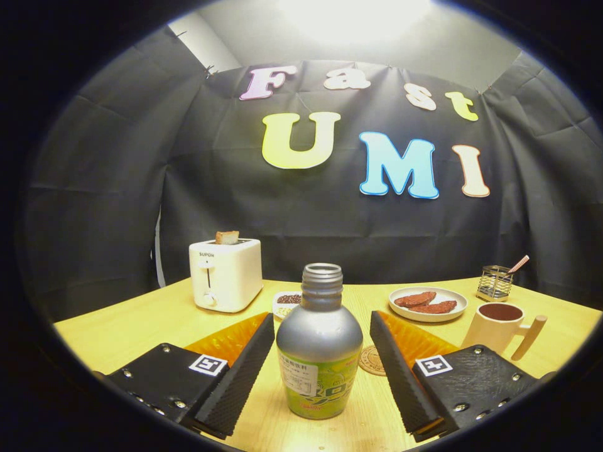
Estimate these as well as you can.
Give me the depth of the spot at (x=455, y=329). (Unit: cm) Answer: About 25.1 centimeters.
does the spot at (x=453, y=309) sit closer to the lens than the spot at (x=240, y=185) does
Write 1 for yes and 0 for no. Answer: 1
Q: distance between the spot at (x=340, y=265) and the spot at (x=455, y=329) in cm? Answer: About 44.3 centimeters.
